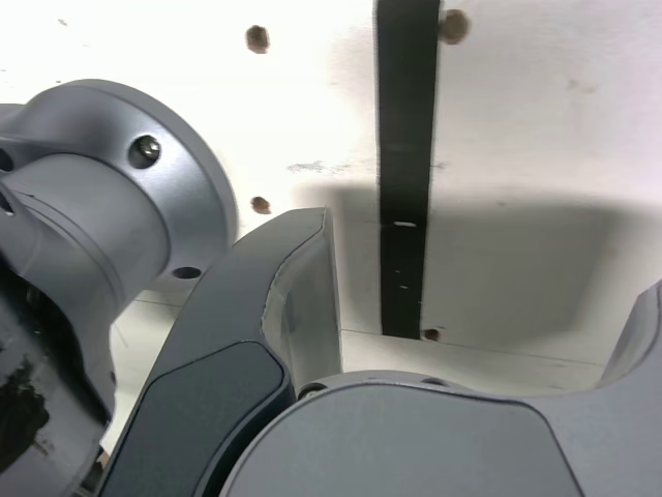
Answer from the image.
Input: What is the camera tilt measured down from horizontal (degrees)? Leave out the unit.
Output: 51
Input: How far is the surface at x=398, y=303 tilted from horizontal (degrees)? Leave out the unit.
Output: 0
